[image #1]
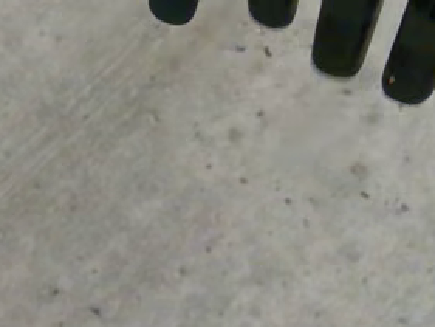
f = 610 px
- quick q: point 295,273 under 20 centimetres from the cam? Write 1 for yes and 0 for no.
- 0
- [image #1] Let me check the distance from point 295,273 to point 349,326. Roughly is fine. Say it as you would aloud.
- six centimetres
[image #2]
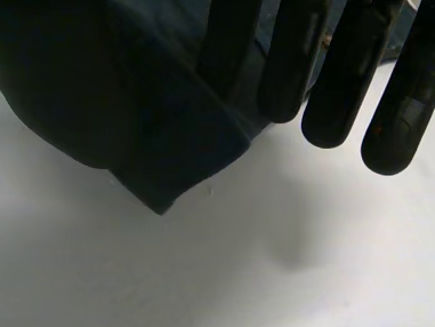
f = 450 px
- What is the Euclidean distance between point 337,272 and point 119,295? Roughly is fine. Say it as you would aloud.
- nine centimetres
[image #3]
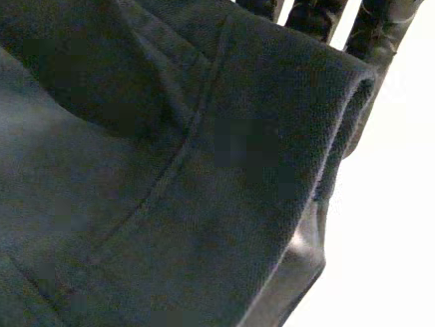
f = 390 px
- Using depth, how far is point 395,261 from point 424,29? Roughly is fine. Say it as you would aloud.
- thirty-two centimetres
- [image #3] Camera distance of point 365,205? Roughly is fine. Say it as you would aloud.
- fifty-two centimetres
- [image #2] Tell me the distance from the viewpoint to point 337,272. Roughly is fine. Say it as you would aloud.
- sixteen centimetres
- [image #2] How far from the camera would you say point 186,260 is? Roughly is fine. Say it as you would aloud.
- thirteen centimetres
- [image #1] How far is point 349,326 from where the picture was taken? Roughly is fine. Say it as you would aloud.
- forty-eight centimetres
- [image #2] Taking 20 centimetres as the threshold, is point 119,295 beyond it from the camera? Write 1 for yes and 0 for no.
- 0
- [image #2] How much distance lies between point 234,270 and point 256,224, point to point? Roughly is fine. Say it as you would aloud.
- two centimetres
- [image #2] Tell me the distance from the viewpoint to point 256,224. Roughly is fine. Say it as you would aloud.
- fifteen centimetres
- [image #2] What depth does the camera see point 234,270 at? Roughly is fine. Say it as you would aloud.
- fourteen centimetres
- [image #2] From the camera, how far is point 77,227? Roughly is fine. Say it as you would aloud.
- eleven centimetres
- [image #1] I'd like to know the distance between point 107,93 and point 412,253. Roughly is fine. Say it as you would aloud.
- twenty-nine centimetres
